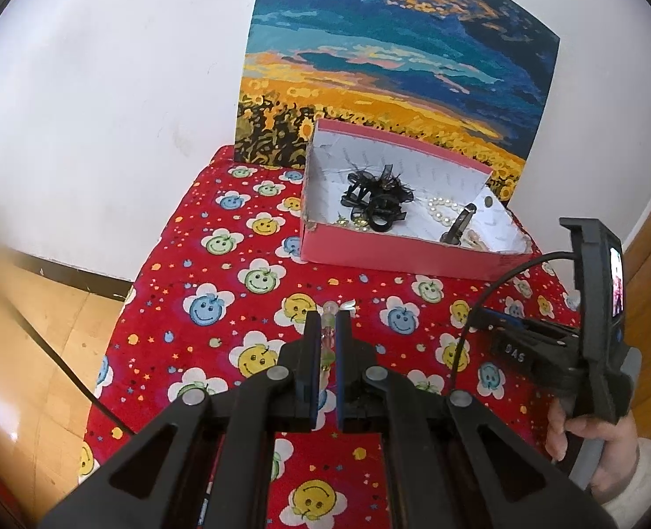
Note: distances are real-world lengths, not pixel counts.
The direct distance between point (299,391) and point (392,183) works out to 11.3 inches.
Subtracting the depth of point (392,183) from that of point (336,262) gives -2.3 inches.
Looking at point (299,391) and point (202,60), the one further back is point (202,60).
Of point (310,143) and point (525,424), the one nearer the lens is point (525,424).
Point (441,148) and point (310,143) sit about 7.1 inches from each other.
